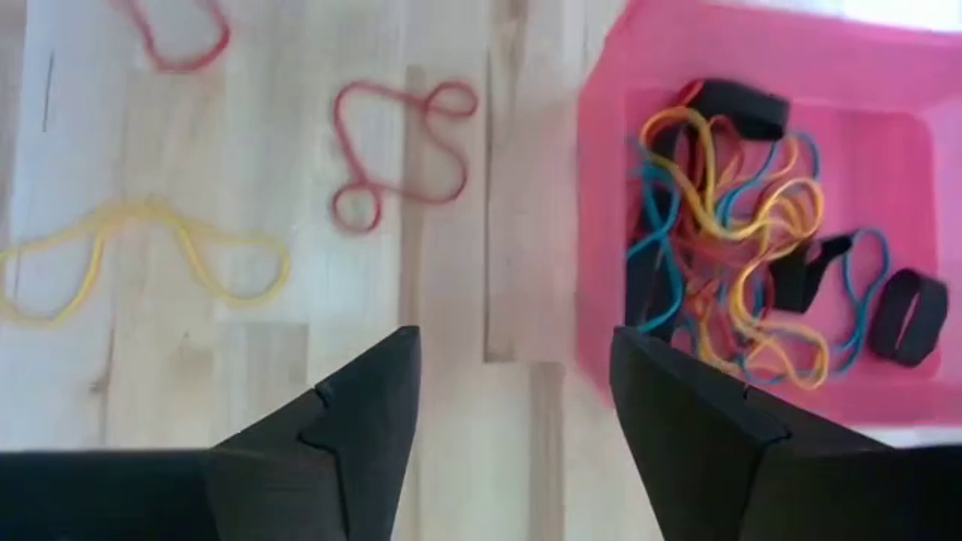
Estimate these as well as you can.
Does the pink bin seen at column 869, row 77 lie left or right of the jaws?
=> right
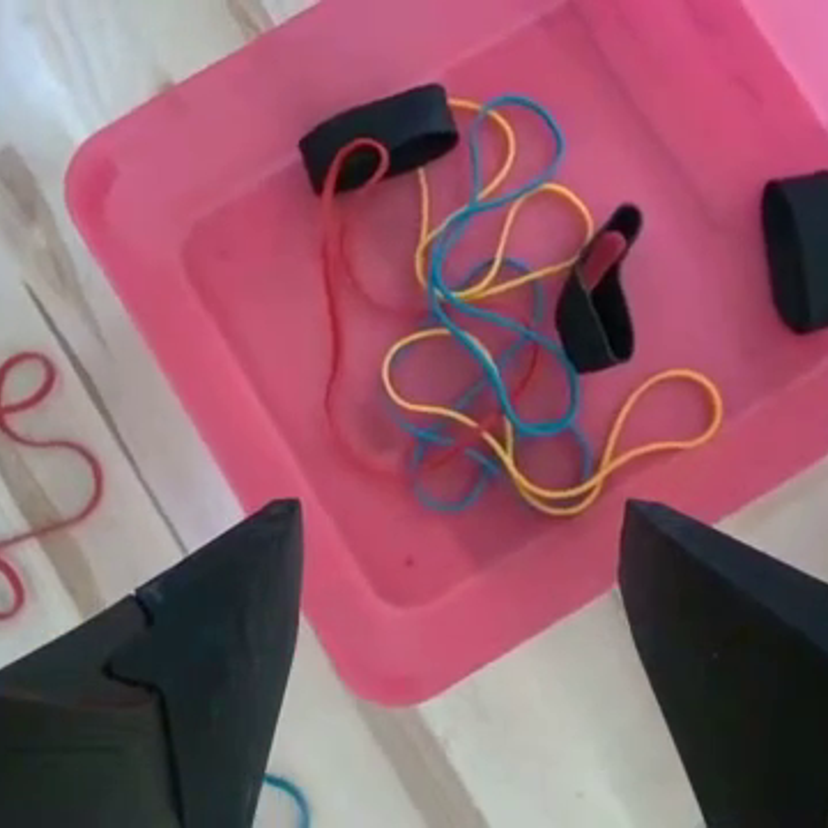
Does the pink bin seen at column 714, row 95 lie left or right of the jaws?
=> right
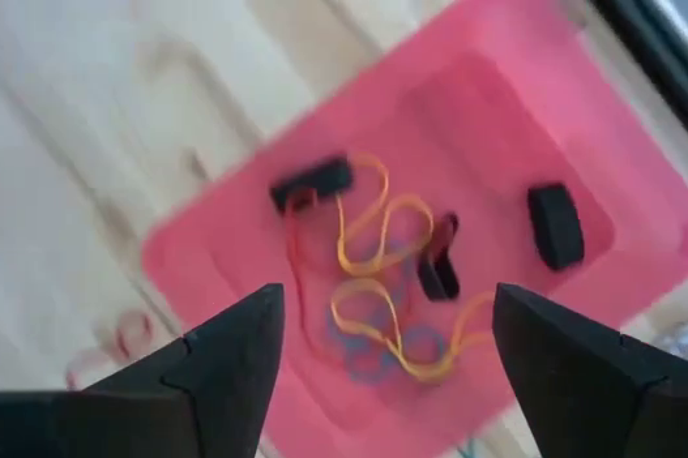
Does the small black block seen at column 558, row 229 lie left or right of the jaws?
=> right
